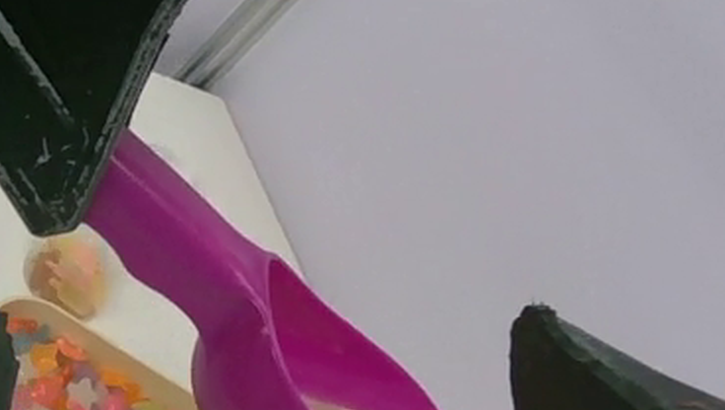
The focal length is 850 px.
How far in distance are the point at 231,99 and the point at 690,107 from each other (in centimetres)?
49.2

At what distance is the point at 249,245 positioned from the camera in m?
0.231

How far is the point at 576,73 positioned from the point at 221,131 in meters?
0.375

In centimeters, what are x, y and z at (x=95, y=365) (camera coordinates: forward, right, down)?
(51.2, -16.7, 10.0)

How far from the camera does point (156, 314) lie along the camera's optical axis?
635 millimetres

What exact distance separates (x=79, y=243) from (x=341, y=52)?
0.393 meters

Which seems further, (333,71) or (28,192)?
(333,71)

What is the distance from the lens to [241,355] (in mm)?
222

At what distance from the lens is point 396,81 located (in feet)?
2.726

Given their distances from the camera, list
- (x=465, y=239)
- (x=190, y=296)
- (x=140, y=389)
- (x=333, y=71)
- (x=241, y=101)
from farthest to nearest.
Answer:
(x=241, y=101) → (x=333, y=71) → (x=465, y=239) → (x=140, y=389) → (x=190, y=296)

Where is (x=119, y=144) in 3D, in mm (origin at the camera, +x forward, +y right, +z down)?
(201, -59, -15)

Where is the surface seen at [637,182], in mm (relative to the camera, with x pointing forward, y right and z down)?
(679, 208, -17)

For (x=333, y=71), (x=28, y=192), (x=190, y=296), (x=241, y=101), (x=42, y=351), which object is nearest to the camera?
(x=28, y=192)

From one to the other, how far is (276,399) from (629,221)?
0.509 metres

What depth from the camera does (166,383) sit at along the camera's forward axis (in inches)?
21.03

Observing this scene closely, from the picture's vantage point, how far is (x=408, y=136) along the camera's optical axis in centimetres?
81.3

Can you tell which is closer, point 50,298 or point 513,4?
point 50,298

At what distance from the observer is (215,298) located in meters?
0.220

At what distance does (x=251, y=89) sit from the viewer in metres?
0.946

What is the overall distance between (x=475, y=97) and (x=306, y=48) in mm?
221

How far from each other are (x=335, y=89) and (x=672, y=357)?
0.414 meters

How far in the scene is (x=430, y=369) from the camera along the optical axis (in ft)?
2.459
